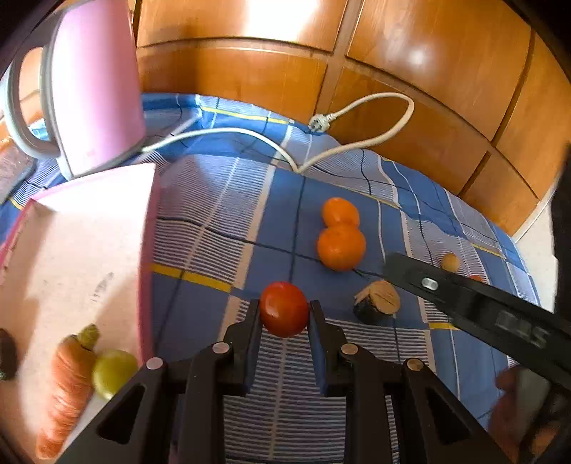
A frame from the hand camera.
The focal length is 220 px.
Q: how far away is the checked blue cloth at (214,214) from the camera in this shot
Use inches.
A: 7.4
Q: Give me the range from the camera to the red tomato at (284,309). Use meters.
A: 0.106
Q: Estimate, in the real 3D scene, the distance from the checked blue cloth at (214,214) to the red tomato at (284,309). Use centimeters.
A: 11.9
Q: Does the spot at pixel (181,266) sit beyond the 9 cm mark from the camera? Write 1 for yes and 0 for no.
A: 1
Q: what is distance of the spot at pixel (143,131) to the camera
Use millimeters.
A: 225
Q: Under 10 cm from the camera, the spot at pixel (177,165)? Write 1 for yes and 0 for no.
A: 0
